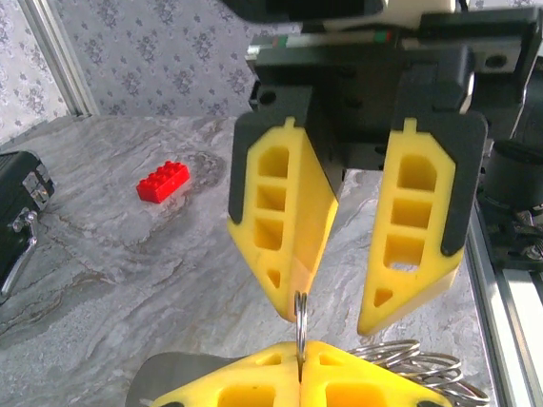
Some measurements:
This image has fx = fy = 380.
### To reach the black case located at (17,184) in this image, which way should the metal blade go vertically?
up

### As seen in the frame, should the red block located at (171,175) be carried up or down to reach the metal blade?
down

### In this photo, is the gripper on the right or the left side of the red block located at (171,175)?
right

